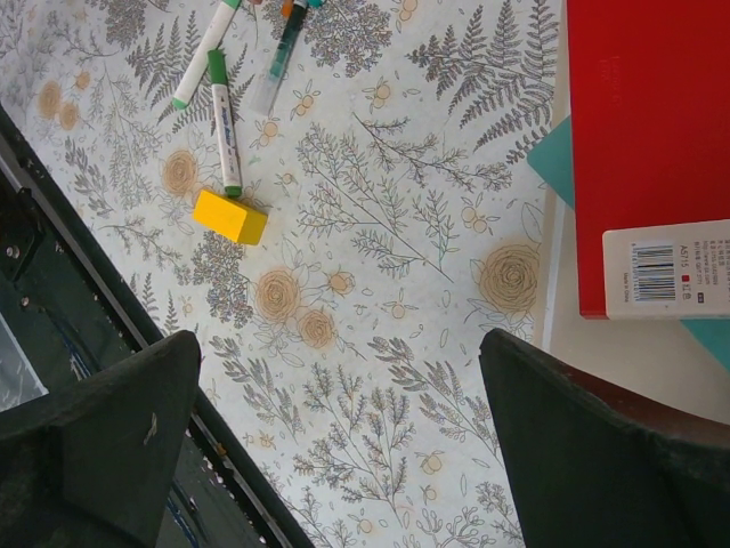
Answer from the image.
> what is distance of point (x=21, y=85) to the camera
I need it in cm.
Approximately 52.7cm.
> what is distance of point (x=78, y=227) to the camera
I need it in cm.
Approximately 48.1cm.
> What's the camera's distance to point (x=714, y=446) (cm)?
Approximately 6.1cm.
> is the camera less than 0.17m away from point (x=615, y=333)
Nope.
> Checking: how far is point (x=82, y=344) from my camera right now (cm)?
Approximately 46.4cm.
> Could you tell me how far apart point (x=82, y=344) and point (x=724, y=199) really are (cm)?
Approximately 50.7cm.
